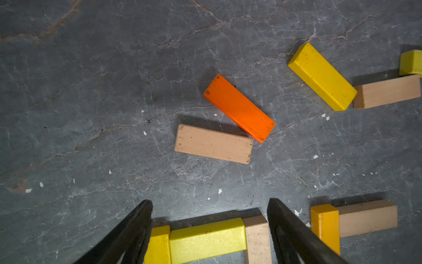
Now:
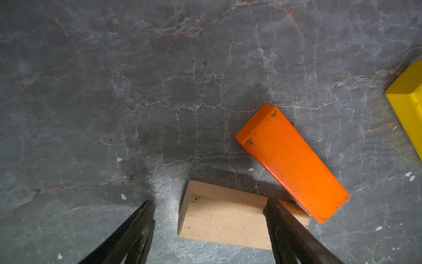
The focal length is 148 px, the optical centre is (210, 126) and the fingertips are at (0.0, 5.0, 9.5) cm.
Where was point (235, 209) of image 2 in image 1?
[204, 133]
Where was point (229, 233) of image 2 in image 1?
[203, 148]
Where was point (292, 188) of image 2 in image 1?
[236, 118]
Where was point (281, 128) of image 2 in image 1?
[224, 85]
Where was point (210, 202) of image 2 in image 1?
[190, 129]
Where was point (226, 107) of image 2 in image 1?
[196, 79]
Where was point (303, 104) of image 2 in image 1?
[239, 75]
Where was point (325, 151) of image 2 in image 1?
[259, 101]
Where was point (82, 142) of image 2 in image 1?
[125, 102]
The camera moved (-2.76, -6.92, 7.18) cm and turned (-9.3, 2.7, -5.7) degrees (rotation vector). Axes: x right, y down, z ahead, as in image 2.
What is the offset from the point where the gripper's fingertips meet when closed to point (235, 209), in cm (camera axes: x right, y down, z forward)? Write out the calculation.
Same point in image 1: (204, 133)
Lens distortion: small
Without the rotation = (204, 133) rotated by (9.3, -2.7, 5.7) degrees = (197, 108)
Parallax in y = 108 - 209 = -101 px
Pixels from centre = 108 - 126 = -18 px
Depth = (focal length × move down - pixels from centre × move ahead) / parallax = (148 × (-6.92) - (-18) × 7.18) / (-101) = (-1024.16 - (-129.24)) / (-101) = -894.92 / (-101) = 8.9 cm
Right of the camera ≈ 1.5 cm
Down from the camera ≈ 4.7 cm
From the fingertips = (right, down, depth) - fingertips = (1.5, 4.7, 8.9) - (0.0, 5.0, 9.5) = (1.5, -0.3, -0.6) cm
Between the fingers? yes
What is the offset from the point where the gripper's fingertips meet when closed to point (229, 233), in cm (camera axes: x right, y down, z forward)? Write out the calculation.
Same point in image 1: (203, 148)
Lens distortion: small
Without the rotation = (203, 148) rotated by (9.3, -2.7, 5.7) degrees = (195, 123)
Parallax in y = 123 - 233 = -110 px
Pixels from centre = 123 - 126 = -3 px
Depth = (focal length × move down - pixels from centre × move ahead) / parallax = (148 × (-6.92) - (-3) × 7.18) / (-110) = (-1024.16 - (-21.54)) / (-110) = -1002.62 / (-110) = 9.1 cm
Right of the camera ≈ 1.2 cm
Down from the camera ≈ 6.2 cm
From the fingertips = (right, down, depth) - fingertips = (1.2, 6.2, 9.1) - (0.0, 5.0, 9.5) = (1.2, 1.2, -0.4) cm
Between the fingers? yes
